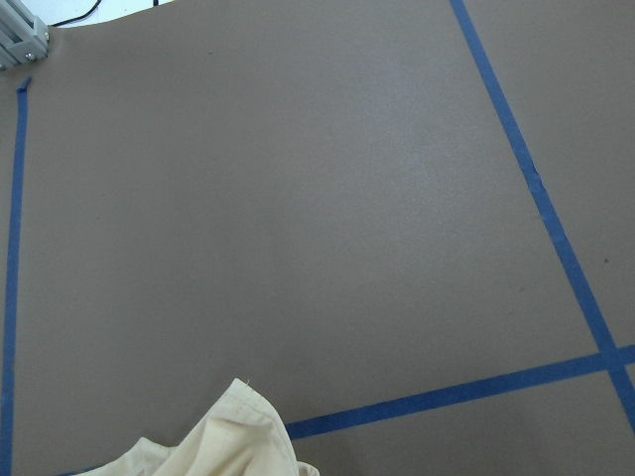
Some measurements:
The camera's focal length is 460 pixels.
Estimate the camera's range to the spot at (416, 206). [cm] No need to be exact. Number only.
33
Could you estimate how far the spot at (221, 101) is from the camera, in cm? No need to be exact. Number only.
39
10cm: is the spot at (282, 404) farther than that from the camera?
yes
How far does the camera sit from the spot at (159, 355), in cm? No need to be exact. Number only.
32
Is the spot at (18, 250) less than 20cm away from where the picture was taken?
no
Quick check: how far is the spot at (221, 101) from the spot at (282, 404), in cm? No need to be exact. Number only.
25
